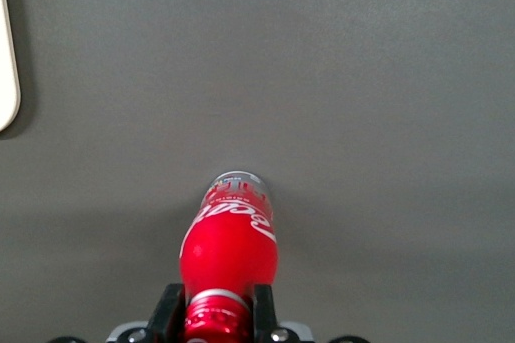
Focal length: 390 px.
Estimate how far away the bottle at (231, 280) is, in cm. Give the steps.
True size ~ 4.0 cm
Edges: (182, 280), (273, 281)
Apparent size = sqrt((273 - 182)**2 + (281 - 280)**2) = 91 px
Depth = focal length * true size / apparent size = 390 * 4.0 / 91 = 17.1 cm
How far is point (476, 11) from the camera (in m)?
0.275
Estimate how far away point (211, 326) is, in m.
0.124
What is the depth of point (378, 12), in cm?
27.6
